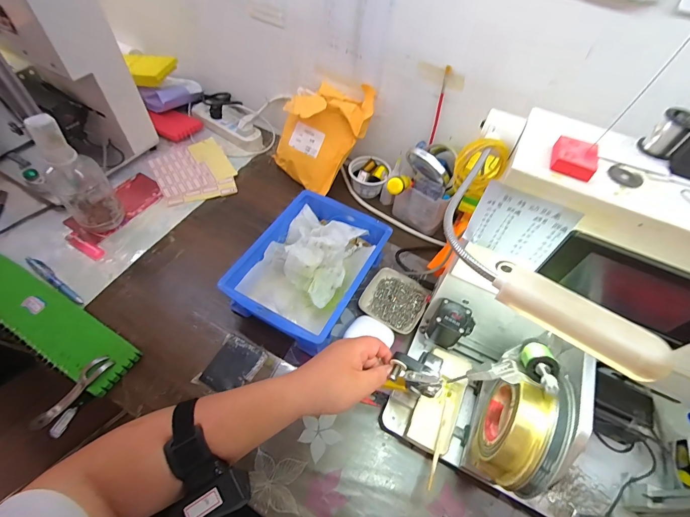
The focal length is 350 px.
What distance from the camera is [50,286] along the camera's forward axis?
1.847 feet

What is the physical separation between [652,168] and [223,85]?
0.843 meters

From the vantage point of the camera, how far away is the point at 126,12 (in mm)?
826

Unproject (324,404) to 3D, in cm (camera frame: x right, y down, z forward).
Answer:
(-2.2, 15.7, 37.2)

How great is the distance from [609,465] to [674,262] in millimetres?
335

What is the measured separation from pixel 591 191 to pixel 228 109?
2.536 feet

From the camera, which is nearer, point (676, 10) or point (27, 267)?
point (676, 10)

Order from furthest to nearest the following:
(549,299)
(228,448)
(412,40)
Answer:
(412,40), (228,448), (549,299)

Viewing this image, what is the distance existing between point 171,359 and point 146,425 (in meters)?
0.173

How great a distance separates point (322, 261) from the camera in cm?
54.9

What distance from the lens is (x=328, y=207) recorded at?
631 millimetres

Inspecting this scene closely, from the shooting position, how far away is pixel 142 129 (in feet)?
2.385

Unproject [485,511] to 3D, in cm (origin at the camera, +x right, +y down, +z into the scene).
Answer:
(17.3, 31.0, 42.4)

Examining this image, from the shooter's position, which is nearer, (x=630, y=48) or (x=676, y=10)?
(x=676, y=10)

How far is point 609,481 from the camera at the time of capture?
43.3 cm

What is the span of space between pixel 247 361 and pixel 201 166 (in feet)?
1.492

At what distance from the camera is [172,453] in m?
0.326

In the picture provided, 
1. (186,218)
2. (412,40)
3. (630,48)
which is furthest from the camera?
(186,218)

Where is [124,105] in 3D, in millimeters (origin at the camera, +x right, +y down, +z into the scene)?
(-432, -300, 678)

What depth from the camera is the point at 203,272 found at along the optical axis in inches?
23.87

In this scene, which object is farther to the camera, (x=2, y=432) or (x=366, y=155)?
(x=2, y=432)

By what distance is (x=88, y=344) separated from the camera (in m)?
0.504

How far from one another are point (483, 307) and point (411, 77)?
0.390 m
